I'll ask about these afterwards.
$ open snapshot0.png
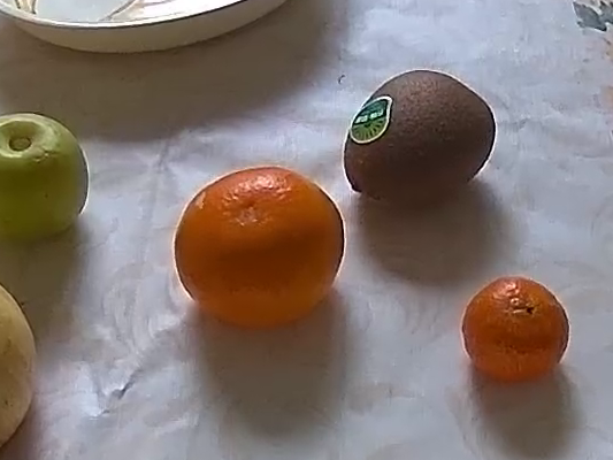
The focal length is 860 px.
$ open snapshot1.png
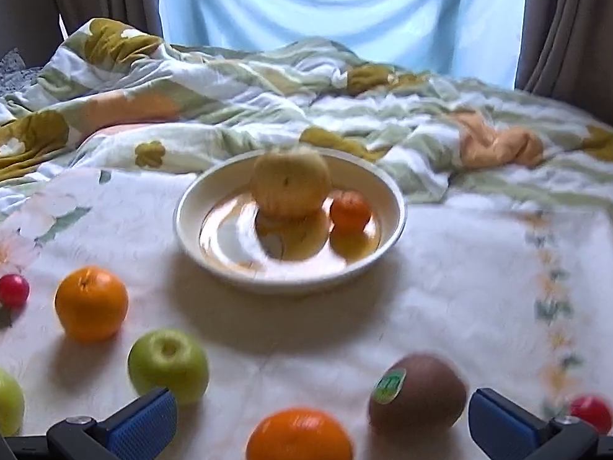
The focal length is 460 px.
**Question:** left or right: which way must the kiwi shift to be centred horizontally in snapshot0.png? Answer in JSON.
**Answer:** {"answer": "left"}

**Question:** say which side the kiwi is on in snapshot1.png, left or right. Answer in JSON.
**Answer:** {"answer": "right"}

